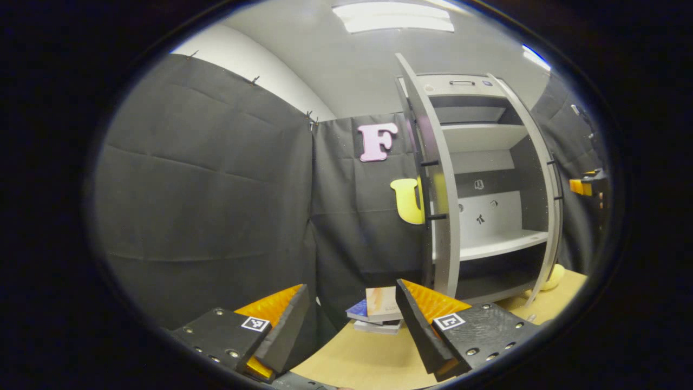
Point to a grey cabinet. (487, 246)
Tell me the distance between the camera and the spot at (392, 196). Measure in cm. 102.2 centimeters
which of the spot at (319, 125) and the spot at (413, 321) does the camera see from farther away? the spot at (319, 125)
